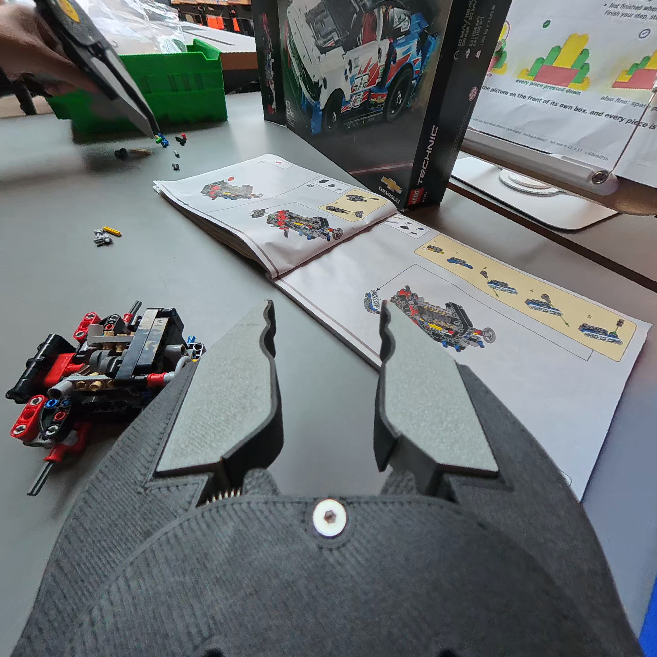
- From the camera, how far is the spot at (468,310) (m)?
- 0.241 m
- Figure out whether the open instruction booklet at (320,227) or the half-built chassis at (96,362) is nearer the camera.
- The half-built chassis
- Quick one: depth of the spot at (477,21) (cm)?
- 23.5 cm
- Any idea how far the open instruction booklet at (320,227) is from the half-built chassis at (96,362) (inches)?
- 8.7 in
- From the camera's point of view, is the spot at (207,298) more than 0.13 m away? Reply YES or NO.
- YES
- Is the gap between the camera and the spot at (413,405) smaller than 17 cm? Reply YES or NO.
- YES
